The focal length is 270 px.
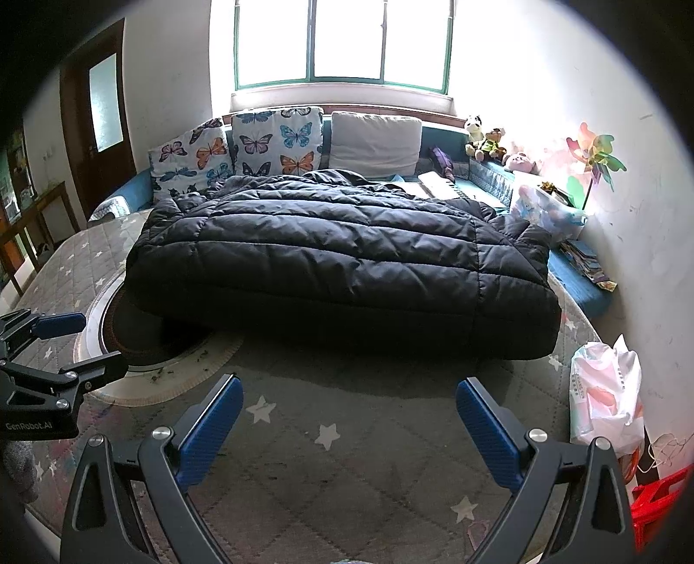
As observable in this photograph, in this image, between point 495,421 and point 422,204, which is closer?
point 495,421

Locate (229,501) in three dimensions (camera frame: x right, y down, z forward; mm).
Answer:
(-87, 146, 139)

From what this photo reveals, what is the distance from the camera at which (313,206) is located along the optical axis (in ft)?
0.84

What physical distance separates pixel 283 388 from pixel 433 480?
0.14m

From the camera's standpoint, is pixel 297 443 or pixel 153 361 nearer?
pixel 297 443

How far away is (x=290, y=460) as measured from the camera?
169 mm

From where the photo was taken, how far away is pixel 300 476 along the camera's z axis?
0.16 m

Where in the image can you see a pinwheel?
(596,159)

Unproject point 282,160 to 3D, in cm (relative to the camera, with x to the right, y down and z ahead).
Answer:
(-41.6, -87.5, 147.7)

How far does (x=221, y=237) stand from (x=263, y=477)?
20.3cm

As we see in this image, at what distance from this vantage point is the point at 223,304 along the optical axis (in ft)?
0.70

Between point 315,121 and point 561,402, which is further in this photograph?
point 315,121

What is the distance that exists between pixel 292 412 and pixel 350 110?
2.13 meters

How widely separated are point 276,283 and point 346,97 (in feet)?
7.98

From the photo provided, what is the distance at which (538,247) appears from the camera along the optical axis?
0.23 metres

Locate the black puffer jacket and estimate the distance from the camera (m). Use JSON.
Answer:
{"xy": [347, 260], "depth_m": 0.206}

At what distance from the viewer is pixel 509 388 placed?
0.22 metres

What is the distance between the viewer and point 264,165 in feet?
4.87

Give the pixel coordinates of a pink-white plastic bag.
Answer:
[607,390]

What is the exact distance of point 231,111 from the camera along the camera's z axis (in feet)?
5.89
